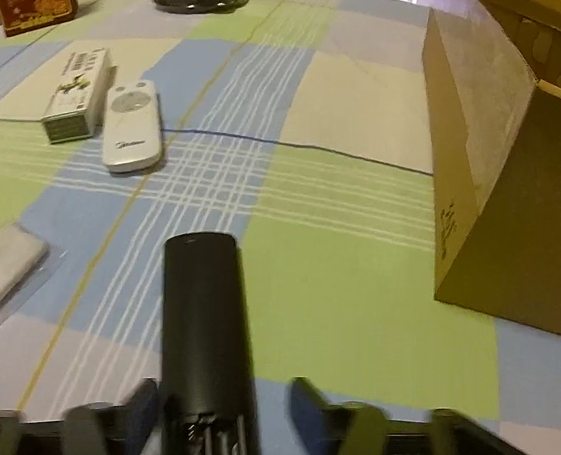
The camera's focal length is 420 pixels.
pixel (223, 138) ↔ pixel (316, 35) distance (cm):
22.8
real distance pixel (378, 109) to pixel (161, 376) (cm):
27.4
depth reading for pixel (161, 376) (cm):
16.3
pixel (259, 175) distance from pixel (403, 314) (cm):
12.6
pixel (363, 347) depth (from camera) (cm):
19.0
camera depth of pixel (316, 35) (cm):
44.1
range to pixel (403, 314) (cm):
20.4
